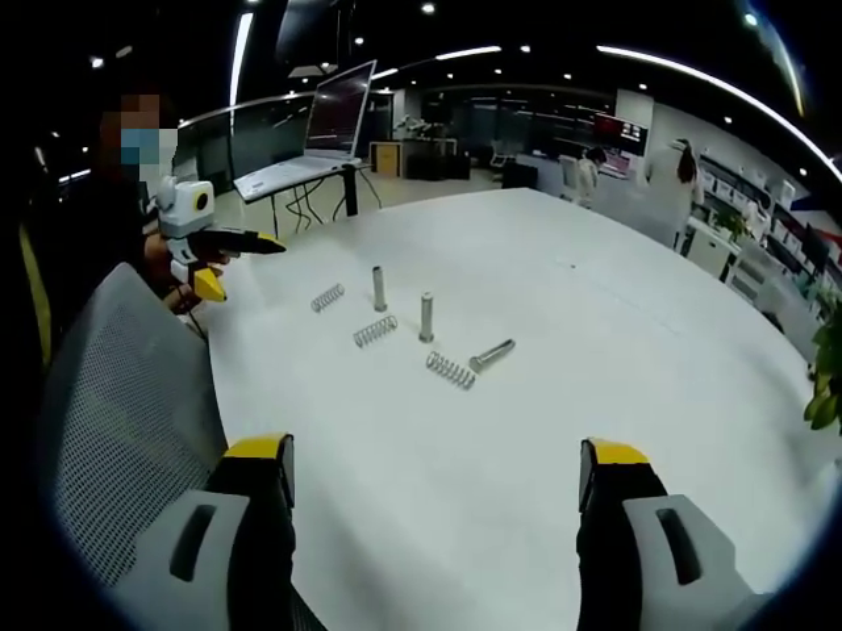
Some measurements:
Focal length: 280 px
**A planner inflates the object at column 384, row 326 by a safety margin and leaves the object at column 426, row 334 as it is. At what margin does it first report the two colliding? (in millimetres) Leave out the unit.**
38

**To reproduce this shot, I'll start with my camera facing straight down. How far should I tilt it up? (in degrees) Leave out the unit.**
52

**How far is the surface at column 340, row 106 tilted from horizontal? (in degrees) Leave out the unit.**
77

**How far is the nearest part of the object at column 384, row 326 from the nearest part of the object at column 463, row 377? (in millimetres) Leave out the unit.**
60

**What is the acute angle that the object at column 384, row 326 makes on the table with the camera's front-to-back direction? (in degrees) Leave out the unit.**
48

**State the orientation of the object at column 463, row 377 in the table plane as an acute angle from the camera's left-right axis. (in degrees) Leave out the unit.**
38

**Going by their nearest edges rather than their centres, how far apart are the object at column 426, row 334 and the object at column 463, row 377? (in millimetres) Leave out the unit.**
18

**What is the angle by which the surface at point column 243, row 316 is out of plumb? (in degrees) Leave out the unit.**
90

